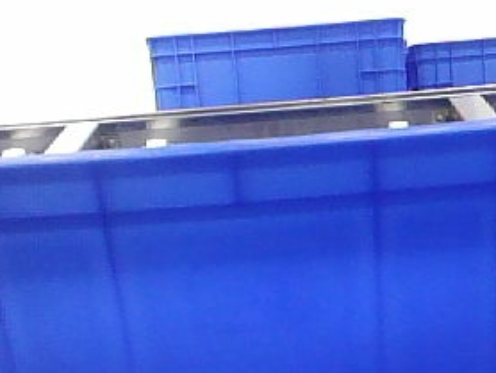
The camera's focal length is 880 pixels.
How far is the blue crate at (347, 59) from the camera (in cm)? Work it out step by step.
Actual span ≈ 42.0 cm
Opposite edges: (154, 74), (403, 54)
Span in pixels = √((403 - 154)² + (74 - 54)²) = 250 px
Depth = focal length × actual span / span in pixels = 880 × 42.0 / 250 = 147.8 cm
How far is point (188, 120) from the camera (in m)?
1.114
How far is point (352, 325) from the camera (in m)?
0.477
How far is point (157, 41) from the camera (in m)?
1.468
